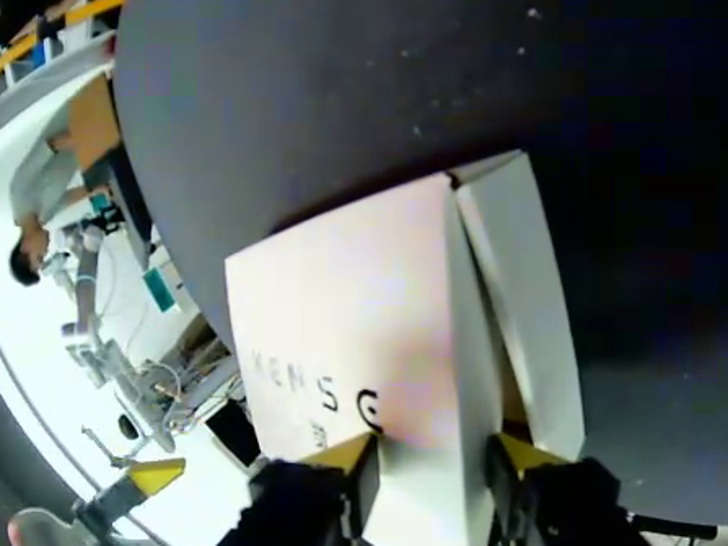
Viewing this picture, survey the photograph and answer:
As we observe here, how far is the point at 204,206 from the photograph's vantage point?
32.7 cm

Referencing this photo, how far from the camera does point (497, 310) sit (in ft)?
0.278

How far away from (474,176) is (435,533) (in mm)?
122

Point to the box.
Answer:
(359, 352)

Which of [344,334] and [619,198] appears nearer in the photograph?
[619,198]

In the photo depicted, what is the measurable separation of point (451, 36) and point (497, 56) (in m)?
0.017

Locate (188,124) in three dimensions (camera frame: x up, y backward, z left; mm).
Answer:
(138, -267, 169)

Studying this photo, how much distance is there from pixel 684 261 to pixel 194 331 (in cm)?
297.3

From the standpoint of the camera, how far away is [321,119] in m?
0.149

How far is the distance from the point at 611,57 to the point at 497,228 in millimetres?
60

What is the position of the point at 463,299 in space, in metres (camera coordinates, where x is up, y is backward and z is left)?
(-0.006, -0.082, -0.025)

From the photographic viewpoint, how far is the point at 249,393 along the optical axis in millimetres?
224

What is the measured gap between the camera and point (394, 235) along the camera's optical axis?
0.093 m

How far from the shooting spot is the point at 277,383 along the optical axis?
175mm

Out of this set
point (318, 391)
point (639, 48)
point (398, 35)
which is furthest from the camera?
point (318, 391)

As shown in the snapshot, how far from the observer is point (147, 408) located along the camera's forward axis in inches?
52.87

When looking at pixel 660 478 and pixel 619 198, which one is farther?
pixel 660 478

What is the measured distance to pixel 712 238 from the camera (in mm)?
58
